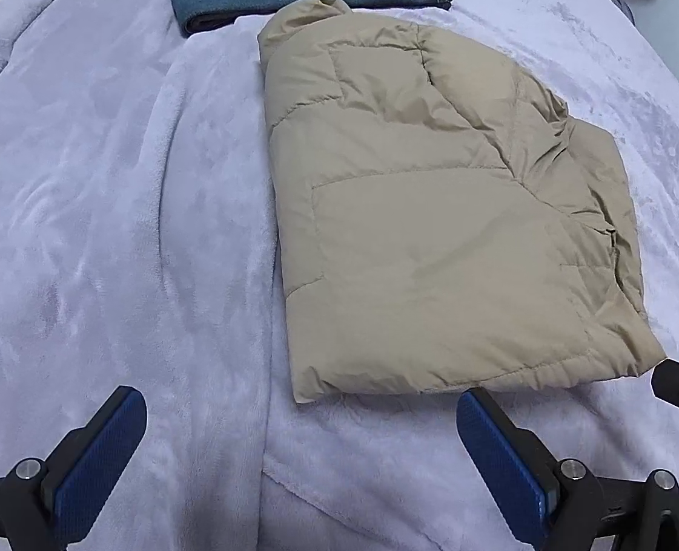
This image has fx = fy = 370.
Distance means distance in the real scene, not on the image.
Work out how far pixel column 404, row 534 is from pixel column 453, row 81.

Roughly 32.6cm in a straight line.

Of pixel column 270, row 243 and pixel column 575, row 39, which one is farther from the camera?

The more distant is pixel column 575, row 39.

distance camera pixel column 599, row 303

Maybe 20.6cm.

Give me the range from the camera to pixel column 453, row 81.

Somewhere near 23.7cm.

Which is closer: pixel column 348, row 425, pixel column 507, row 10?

Looks like pixel column 348, row 425.

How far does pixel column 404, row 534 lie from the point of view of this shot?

It's 21.9cm away.

